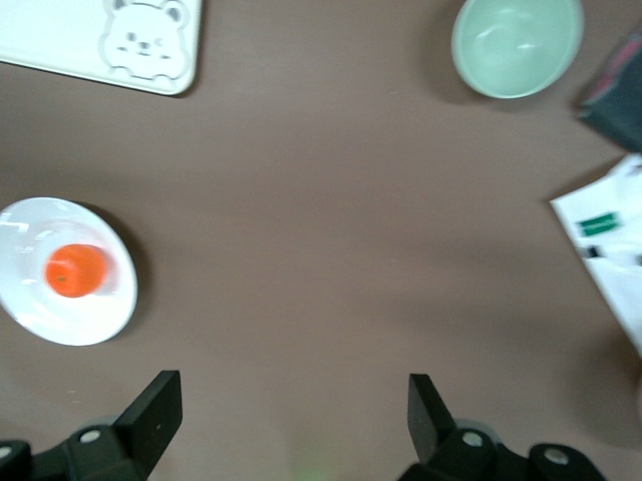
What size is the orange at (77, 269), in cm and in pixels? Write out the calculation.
True size ~ 7.2 cm
Edge pixels: (77, 245), (77, 297)
Size in the image = 297 - 245 = 52 px
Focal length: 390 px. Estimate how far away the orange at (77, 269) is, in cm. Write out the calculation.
Distance = focal length * true size / size in the image = 390 * 7.2 / 52 = 54.0 cm
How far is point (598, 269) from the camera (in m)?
0.496
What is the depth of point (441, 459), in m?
0.096
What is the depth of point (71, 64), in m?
0.501
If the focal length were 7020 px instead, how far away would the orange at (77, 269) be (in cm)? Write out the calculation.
Distance = focal length * true size / size in the image = 7020 * 7.2 / 52 = 972.0 cm
